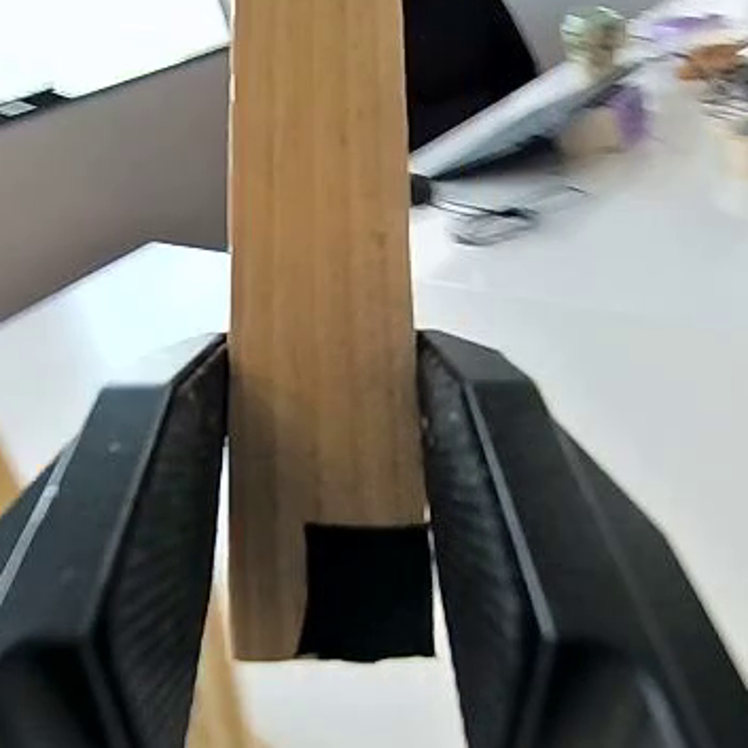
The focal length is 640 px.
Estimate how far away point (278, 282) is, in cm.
9.7
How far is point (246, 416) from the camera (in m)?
0.095
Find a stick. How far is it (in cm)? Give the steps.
Position in the image: (314, 196)
Edge pixels: (230, 215), (408, 214)
Size in the image = √((408 - 230)² + (215 - 214)²) = 178 px
True size ≈ 2.7 cm
Distance = focal length · true size / size in the image = 640 · 2.7 / 178 = 9.7 cm
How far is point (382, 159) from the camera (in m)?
0.101
